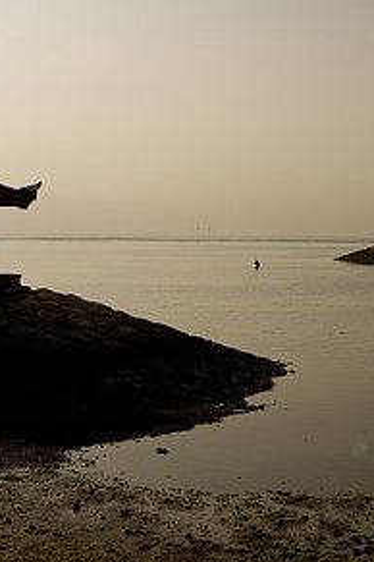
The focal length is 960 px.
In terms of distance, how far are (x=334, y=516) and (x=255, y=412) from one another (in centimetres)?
927

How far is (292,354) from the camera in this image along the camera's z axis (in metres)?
36.1

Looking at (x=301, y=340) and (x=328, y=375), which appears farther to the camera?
(x=301, y=340)

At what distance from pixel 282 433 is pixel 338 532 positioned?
24.7ft

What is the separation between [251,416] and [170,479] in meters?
6.60

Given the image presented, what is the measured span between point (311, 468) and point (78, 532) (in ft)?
19.5

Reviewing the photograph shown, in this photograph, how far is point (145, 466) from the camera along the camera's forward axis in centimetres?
1711

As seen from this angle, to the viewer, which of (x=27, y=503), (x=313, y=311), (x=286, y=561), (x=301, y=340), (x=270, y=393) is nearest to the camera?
(x=286, y=561)

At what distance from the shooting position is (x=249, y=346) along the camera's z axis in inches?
1515

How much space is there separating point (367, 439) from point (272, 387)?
703 centimetres

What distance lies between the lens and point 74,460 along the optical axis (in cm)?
1730

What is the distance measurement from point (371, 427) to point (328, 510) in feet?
25.7

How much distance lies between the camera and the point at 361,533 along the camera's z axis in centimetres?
1286

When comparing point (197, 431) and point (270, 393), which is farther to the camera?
point (270, 393)

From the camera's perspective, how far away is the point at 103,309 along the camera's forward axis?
96.7 feet

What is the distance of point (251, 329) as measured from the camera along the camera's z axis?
4686 cm

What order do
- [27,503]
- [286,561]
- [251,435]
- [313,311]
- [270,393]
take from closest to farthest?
[286,561]
[27,503]
[251,435]
[270,393]
[313,311]

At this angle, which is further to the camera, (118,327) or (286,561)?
(118,327)

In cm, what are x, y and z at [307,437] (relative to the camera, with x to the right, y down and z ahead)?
(248, 321, 2009)

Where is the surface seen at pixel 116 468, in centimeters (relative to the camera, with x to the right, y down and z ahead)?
(-123, 325, 1685)

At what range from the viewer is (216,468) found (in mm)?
16985

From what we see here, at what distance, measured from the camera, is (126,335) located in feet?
89.7

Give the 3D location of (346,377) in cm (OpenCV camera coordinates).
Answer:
(491, 298, 3009)
